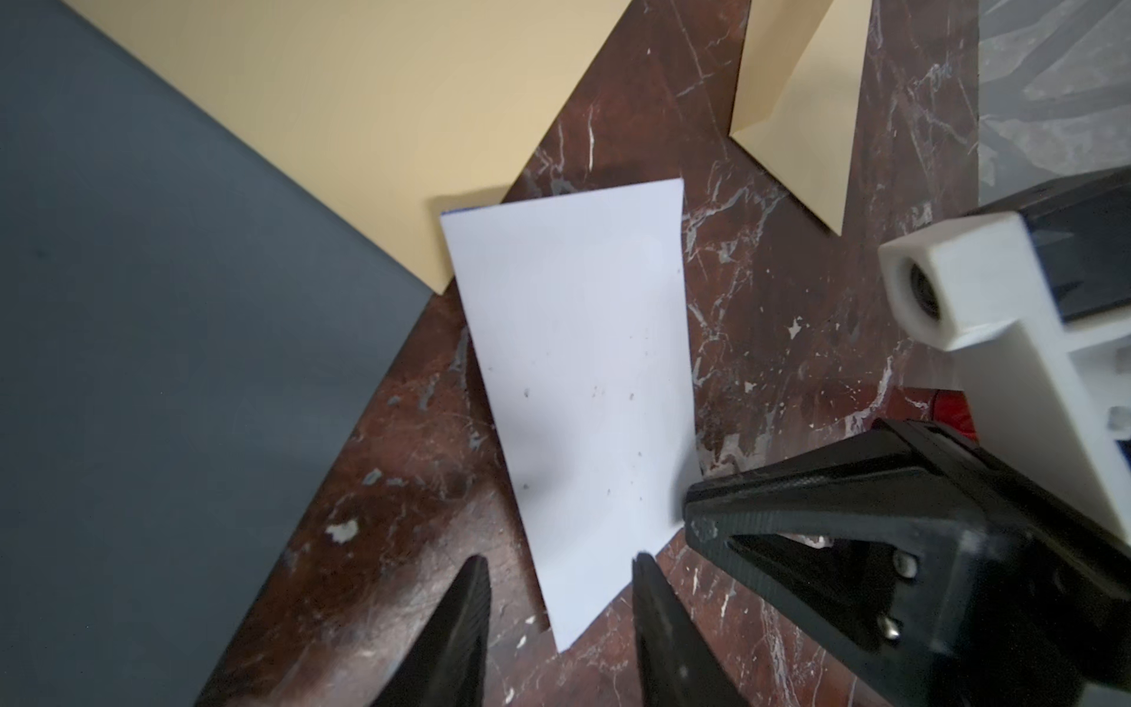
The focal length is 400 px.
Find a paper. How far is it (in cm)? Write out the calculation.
Location: (567, 266)
Edges: (561, 196), (624, 586)
Size in the image = sqrt((624 - 561)^2 + (586 - 196)^2) = 395 px
Actual size ≈ 12.8 cm
Depth = focal length * actual size / size in the image = 400 * 12.8 / 395 = 13.0 cm
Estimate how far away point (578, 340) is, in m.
0.127
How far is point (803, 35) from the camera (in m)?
0.165
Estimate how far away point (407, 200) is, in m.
0.100
